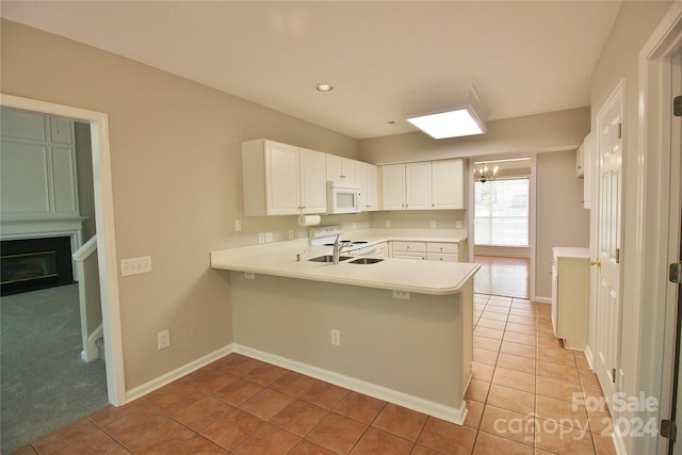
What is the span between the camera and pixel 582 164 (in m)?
3.55

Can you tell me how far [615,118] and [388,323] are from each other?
1902 mm

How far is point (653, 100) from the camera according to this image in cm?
139

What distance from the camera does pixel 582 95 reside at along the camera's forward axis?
3324mm

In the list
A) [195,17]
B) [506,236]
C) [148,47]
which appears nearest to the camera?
[195,17]

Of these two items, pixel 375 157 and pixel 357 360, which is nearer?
pixel 357 360

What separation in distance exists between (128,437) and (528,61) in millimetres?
3784

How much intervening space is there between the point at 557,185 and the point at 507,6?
3.24 m

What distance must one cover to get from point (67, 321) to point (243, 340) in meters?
2.48

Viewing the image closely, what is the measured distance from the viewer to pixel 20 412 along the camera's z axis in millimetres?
2215

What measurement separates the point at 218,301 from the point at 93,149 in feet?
5.16

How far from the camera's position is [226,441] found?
6.38ft

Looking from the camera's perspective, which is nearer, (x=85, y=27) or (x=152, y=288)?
(x=85, y=27)

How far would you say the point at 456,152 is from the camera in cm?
454

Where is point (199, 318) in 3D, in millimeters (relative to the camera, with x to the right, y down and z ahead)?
(-1246, 799, 2875)

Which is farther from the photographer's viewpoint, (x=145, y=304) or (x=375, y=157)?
(x=375, y=157)

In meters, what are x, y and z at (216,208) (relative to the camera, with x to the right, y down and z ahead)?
(-1.13, -0.17, 2.96)

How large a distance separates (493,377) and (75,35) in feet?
12.3

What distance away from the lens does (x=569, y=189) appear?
425cm

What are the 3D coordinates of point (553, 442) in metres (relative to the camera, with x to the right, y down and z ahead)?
(1.21, 1.23, 1.86)

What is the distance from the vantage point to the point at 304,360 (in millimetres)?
2744

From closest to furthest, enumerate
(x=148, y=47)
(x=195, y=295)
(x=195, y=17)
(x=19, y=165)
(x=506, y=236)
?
(x=195, y=17)
(x=148, y=47)
(x=195, y=295)
(x=19, y=165)
(x=506, y=236)

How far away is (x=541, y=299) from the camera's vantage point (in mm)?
4523
